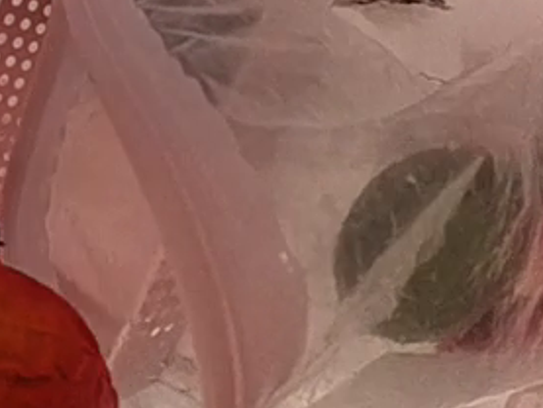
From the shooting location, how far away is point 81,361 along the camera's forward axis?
0.314 ft

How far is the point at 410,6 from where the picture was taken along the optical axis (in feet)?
1.273

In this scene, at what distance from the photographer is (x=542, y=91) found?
1.106 ft

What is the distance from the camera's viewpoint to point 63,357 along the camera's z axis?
92 millimetres

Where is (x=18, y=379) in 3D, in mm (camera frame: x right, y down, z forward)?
(-32, 23, 82)

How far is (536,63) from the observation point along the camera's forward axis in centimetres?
34.7

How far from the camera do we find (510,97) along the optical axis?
0.345m

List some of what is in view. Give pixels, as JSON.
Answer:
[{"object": "pale pink zipper strip", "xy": [177, 201]}]

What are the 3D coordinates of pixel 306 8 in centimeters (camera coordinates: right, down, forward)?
(2.4, -12.1, 41.1)

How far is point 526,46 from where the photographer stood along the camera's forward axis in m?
0.357

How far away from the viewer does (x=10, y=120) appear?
482 millimetres
